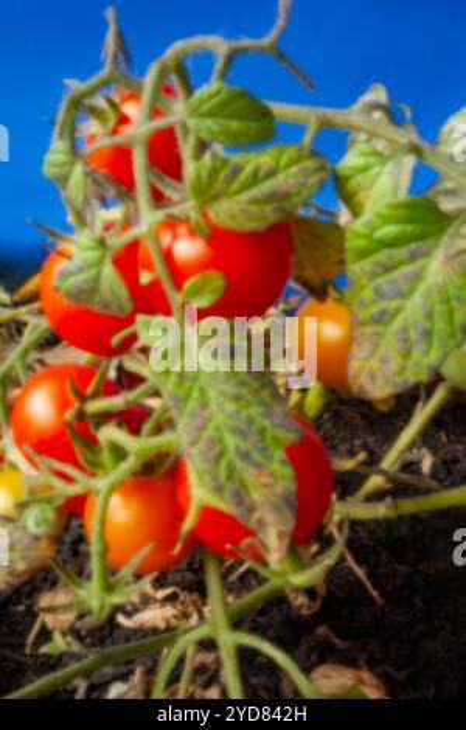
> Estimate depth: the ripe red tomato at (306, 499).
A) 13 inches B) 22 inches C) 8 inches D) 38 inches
B)
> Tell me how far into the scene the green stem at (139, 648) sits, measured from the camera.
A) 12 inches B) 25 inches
B)
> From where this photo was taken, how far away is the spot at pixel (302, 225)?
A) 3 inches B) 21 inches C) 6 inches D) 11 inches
B)
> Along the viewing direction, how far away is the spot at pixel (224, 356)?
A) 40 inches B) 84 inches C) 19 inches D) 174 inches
C)
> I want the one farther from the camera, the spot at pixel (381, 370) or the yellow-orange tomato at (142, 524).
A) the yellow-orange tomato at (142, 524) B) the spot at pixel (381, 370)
A)
